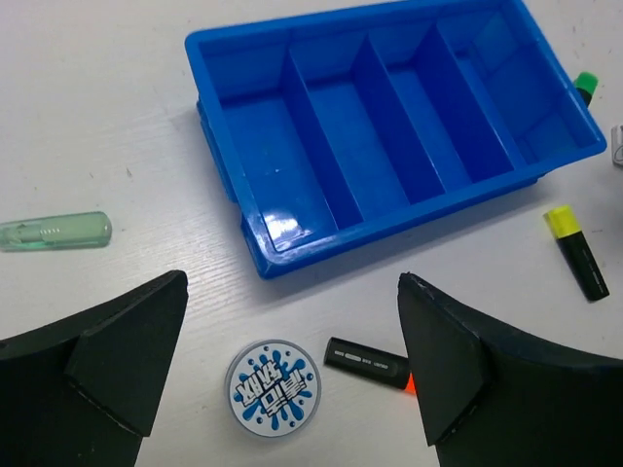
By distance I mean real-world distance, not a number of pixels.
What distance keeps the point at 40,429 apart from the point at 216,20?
0.431 metres

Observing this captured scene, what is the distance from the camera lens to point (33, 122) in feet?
1.100

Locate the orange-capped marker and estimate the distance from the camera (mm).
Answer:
(368, 362), 324 mm

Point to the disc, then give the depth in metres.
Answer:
(274, 386), 0.250 metres

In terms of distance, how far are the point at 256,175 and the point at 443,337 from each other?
0.286 meters

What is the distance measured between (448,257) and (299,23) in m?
0.258

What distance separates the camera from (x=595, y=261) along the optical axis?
1.333 feet

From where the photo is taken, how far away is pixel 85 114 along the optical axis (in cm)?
34.6

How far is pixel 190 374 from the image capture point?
0.305 meters

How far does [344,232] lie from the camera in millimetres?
276

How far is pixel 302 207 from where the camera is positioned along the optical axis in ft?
1.183

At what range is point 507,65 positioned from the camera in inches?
16.45

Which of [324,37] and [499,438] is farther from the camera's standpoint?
[324,37]

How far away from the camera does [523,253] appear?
0.404 meters

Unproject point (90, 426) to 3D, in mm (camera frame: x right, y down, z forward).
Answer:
(-48, 42, 84)

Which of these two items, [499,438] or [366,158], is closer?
[499,438]

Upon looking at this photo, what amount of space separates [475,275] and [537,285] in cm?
7.4

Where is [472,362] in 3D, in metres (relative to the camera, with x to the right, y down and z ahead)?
(0.036, 0.027, 0.081)

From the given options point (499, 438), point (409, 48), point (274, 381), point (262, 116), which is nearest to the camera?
point (499, 438)

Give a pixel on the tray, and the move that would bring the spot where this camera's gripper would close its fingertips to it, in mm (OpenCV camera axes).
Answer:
[243, 185], offset (-37, -54, 123)
